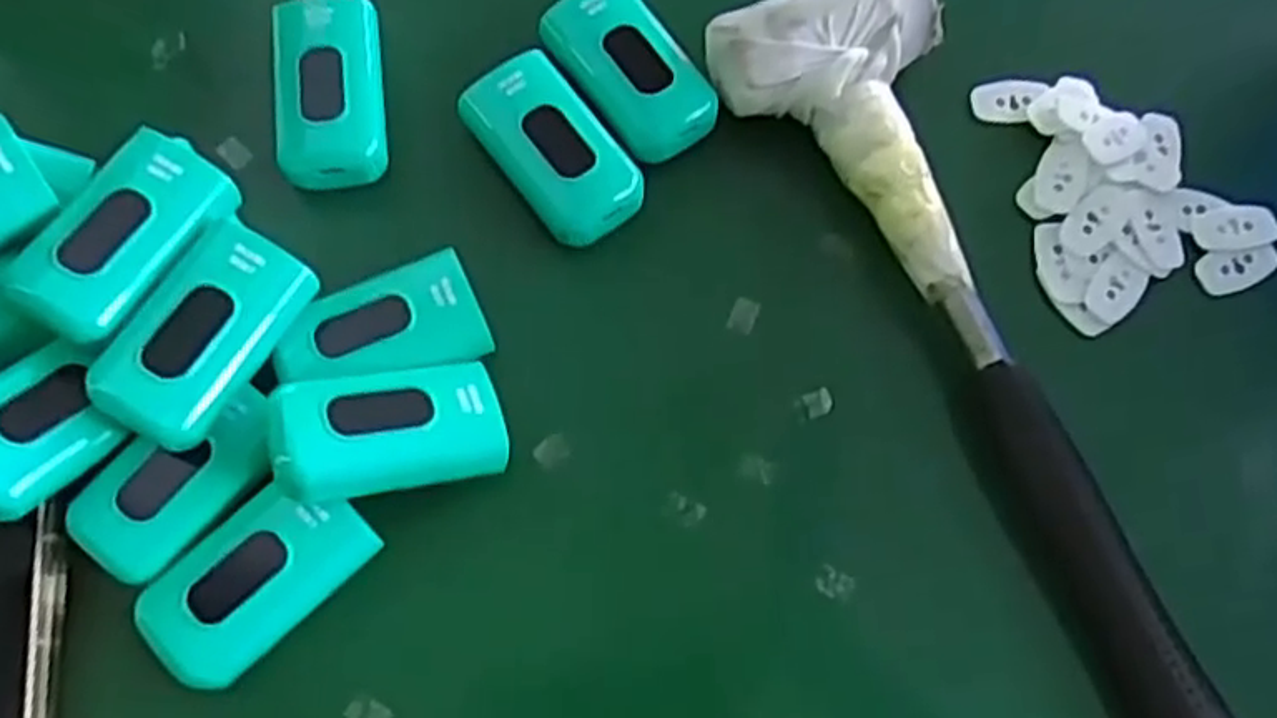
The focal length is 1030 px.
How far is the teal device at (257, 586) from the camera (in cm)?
30.1
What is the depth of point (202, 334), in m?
0.295
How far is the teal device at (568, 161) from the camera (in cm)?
35.1
